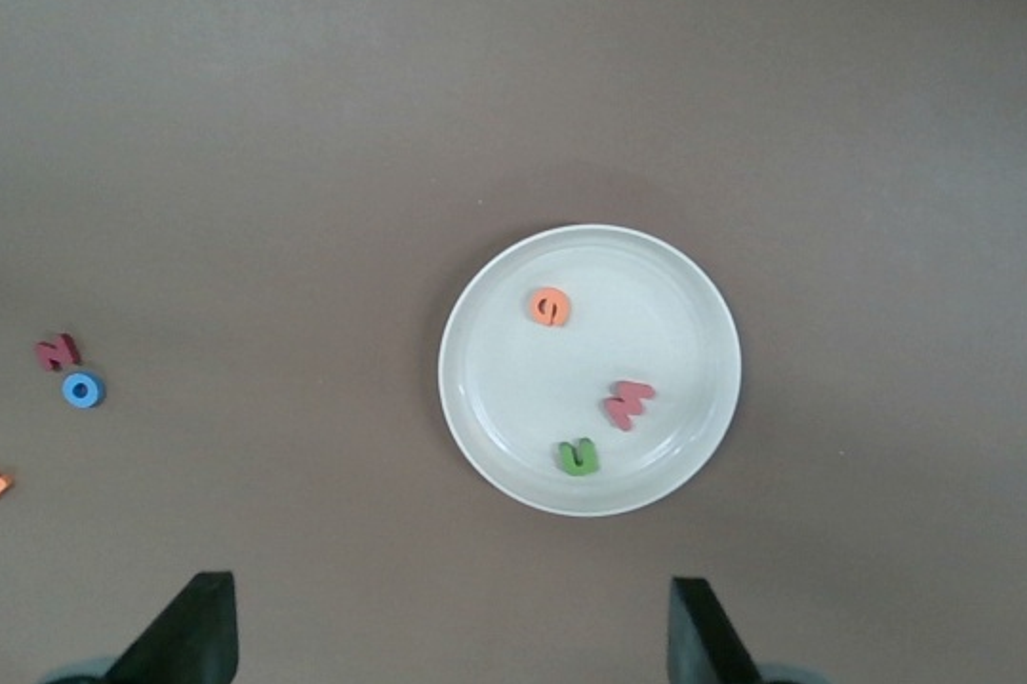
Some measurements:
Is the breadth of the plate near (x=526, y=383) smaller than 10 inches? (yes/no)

yes

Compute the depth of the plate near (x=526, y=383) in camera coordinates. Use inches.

20 inches or so.

